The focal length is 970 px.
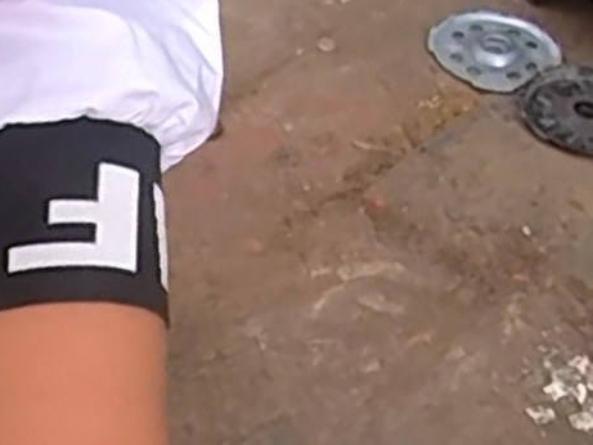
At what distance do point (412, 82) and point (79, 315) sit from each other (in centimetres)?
55.9

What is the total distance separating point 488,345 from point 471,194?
13.5 cm

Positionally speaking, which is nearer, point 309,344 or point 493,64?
point 309,344

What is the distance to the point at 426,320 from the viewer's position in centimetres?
59.6

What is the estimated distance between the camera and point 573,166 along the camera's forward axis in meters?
0.70

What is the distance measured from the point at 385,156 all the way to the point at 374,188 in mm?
36

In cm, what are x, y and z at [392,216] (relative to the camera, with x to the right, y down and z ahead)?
(6.7, -0.4, 66.5)

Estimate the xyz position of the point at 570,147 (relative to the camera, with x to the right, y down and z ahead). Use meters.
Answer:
(0.204, -0.056, 0.710)

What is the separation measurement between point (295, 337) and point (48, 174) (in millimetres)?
336

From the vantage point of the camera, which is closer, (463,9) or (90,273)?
(90,273)

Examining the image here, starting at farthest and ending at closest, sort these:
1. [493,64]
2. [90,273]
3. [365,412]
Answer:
[493,64] → [365,412] → [90,273]

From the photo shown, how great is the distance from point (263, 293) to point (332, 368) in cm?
7.6

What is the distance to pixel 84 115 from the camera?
0.27 meters

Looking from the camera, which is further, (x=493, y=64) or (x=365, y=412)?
(x=493, y=64)

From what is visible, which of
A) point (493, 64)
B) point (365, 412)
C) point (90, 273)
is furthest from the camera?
point (493, 64)

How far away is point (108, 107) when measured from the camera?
0.888 ft

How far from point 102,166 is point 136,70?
0.03 m

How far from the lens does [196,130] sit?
0.30 metres

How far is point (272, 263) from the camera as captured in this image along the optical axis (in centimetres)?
64.0

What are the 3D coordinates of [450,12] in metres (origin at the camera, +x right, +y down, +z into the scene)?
(0.135, -0.184, 0.839)

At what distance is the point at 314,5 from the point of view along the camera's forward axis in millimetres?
849

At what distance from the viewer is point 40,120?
0.27m

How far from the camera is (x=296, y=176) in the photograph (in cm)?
69.4
